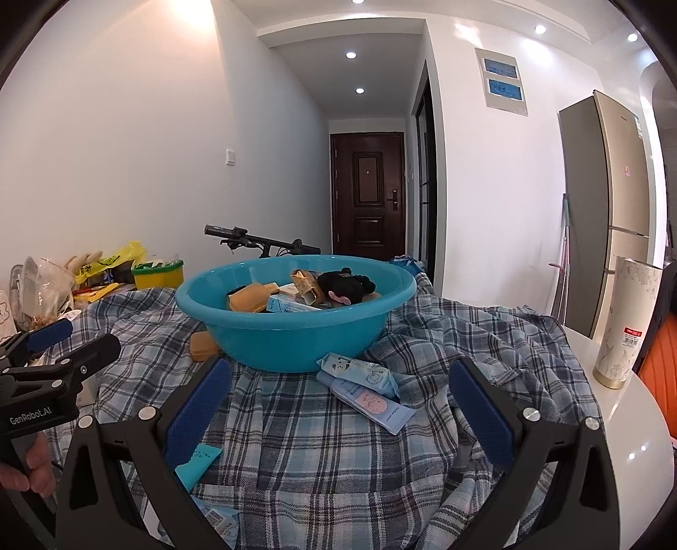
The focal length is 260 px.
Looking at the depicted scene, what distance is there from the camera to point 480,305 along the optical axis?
1.556 meters

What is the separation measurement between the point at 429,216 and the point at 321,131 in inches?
80.54

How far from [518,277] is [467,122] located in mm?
1067

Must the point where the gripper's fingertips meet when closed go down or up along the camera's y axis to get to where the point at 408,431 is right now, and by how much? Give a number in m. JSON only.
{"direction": "down", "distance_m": 0.095}

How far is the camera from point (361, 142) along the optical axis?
12.502 feet

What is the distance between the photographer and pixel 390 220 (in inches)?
160.99

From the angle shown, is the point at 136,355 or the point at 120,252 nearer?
the point at 136,355

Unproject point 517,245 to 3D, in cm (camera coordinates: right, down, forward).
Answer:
(117.3, -24.3, 138.9)

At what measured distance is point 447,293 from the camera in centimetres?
158.1

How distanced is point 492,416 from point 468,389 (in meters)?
0.019

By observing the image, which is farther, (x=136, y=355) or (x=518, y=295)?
(x=518, y=295)

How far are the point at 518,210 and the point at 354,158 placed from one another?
3.150 m

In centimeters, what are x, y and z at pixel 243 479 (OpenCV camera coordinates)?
(-7.2, 15.2, 15.0)

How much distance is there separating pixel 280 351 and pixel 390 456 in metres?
0.150

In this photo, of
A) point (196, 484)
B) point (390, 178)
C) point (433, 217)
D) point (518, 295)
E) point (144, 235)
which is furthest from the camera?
point (390, 178)

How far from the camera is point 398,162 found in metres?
3.802

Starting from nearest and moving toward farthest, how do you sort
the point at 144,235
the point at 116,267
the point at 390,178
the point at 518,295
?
the point at 116,267 → the point at 144,235 → the point at 518,295 → the point at 390,178

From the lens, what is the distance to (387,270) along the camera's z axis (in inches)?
16.89

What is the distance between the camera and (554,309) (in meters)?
1.367

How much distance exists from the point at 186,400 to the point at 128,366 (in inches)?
12.07

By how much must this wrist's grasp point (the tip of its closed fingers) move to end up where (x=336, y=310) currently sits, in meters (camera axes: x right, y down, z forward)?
(-0.002, -0.011, 0.105)

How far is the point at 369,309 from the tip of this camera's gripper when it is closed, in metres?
0.122

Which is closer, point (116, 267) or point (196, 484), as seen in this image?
point (196, 484)

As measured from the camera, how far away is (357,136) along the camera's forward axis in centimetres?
379.2

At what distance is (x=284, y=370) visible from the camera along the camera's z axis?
0.928ft

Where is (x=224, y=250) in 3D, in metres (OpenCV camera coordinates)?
(-0.642, -0.187, 1.390)

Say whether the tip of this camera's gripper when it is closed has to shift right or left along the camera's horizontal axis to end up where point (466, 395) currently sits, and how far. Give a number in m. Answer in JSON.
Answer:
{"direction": "right", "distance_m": 0.050}
